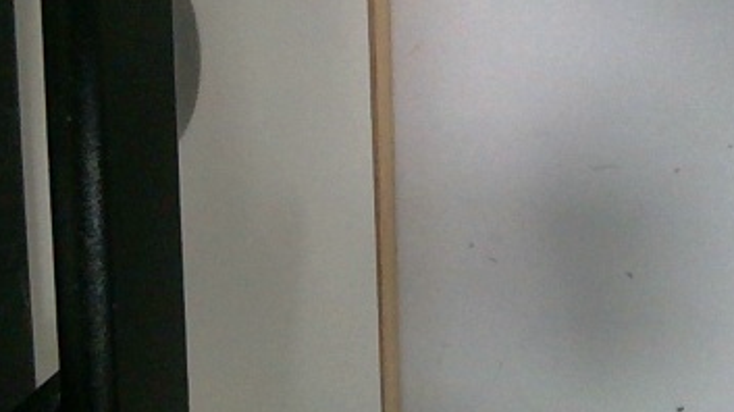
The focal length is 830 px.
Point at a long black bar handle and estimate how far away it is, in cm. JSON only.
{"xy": [107, 186], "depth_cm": 8.2}
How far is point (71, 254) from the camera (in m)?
0.082
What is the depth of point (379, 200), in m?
0.235
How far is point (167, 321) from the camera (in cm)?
9.0
